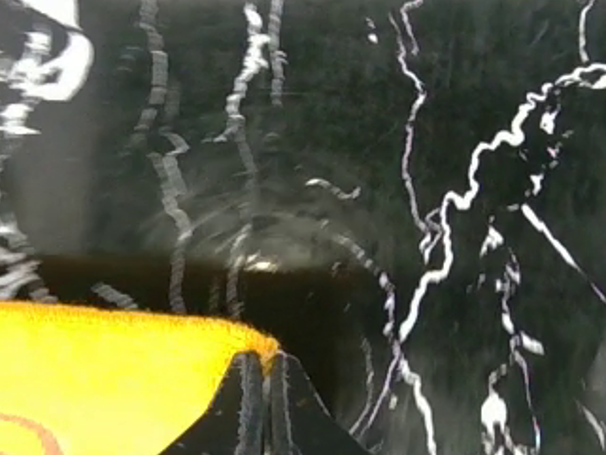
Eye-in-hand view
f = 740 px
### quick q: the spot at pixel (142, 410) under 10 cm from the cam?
No

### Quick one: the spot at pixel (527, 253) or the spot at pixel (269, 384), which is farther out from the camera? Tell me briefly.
That would be the spot at pixel (527, 253).

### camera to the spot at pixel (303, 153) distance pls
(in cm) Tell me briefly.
About 18.9 cm.

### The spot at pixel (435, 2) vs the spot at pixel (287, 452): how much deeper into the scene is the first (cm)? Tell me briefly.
8.6 cm more distance.

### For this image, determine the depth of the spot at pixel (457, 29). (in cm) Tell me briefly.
17.6 cm.

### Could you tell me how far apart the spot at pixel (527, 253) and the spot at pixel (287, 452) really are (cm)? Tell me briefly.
Somewhere around 10.1 cm.

